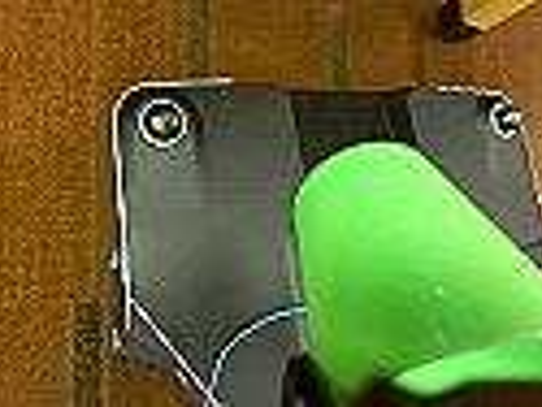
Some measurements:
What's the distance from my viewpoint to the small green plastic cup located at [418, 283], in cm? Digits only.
11.2
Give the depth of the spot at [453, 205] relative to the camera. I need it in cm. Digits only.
13.7
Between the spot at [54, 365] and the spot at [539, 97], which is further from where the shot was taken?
spot at [539, 97]
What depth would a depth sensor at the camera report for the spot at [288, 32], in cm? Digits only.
84.2
